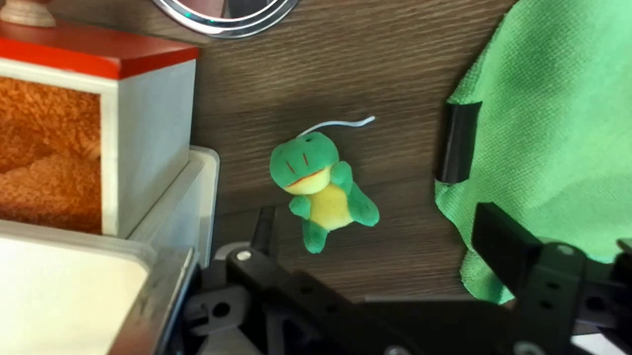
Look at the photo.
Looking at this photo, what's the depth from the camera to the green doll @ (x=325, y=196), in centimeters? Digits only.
20.2

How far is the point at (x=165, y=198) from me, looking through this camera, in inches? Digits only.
7.0

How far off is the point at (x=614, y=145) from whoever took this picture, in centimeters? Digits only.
19.7

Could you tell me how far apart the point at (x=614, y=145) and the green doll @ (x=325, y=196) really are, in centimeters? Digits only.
15.9

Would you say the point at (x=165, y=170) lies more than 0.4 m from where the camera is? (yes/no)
No

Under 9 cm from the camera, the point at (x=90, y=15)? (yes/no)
No

